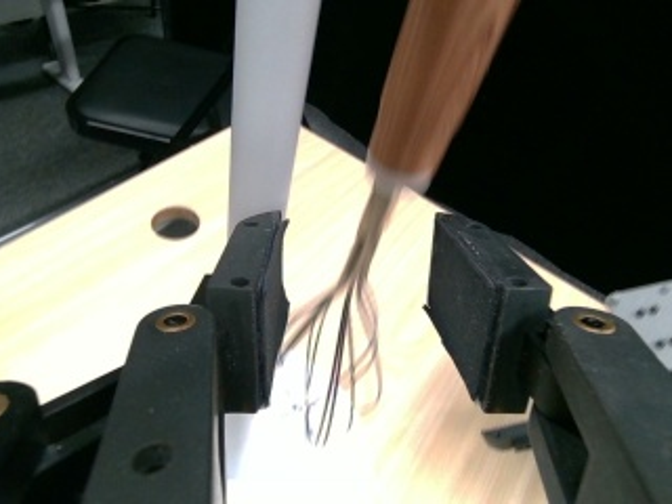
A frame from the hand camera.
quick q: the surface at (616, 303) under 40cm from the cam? Yes.
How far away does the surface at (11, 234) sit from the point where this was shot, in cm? 116.7cm.
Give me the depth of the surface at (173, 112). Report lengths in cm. 93.2cm.
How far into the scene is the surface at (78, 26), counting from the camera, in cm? 186.7cm.
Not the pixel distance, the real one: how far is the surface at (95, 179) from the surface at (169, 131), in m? 0.605m.
